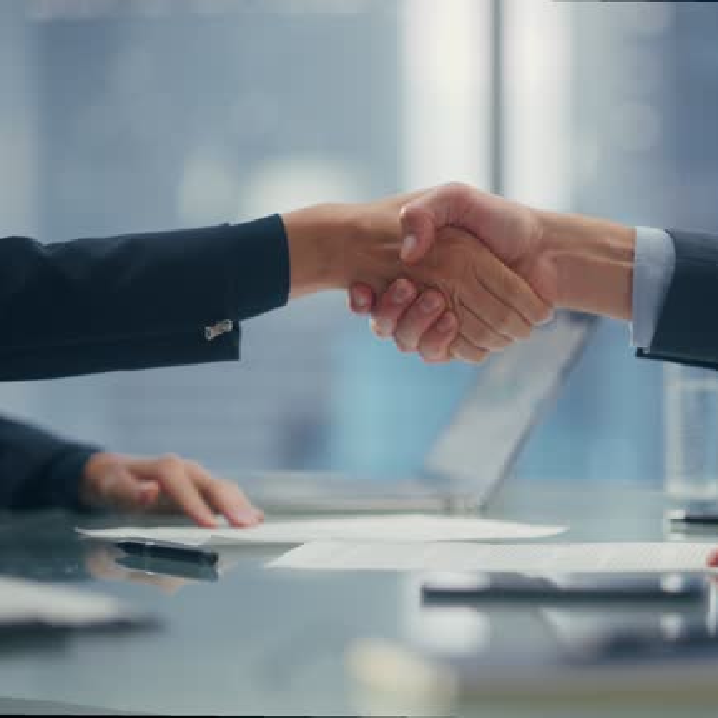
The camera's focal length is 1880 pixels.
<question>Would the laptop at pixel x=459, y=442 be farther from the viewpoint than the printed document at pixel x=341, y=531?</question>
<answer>Yes</answer>
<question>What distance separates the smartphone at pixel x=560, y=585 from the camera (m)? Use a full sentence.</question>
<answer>The smartphone at pixel x=560, y=585 lies at roughly 0.96 m from the camera.</answer>
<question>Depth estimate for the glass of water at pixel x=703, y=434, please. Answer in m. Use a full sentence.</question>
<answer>The distance from the camera to the glass of water at pixel x=703, y=434 is 1.56 m.</answer>
